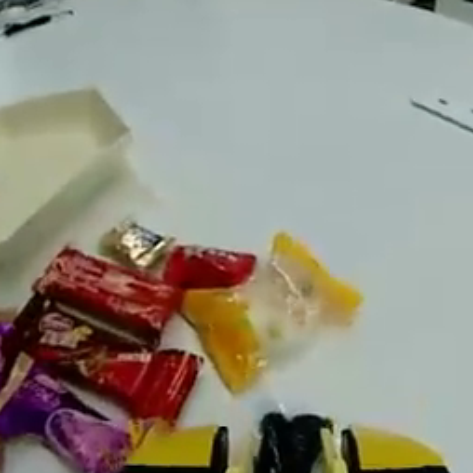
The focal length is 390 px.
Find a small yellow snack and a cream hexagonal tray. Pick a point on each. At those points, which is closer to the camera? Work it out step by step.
Small yellow snack: at (252, 323), depth ≈ 16.6 cm
Cream hexagonal tray: at (45, 153), depth ≈ 27.7 cm
Compare the depths: 16.6 < 27.7
Closer: small yellow snack
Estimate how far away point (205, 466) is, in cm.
8.0
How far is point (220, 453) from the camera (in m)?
0.087
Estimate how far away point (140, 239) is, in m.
0.209
